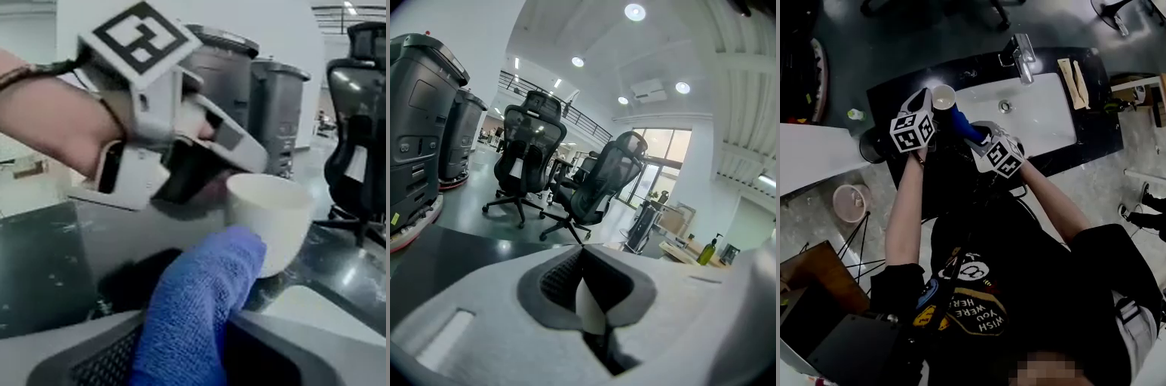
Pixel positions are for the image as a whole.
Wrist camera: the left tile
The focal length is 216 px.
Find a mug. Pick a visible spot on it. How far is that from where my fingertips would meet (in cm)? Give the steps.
Where the fingertips would meet: pixel (178, 307), depth ≈ 10.7 cm
Mug: pixel (267, 219), depth ≈ 16.8 cm
Forward = object depth - fingertip depth = 16.8 - 10.7 = 6.1 cm
Right of the fingertips ≈ 6.8 cm
Down from the fingertips ≈ -4.2 cm
Distance = √(forward² + right² + down²) = √(6.1² + 6.8² + (-4.2)²) = 10.1 cm
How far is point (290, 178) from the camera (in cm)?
186.8
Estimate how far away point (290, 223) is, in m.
0.167
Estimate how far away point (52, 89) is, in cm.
13.1
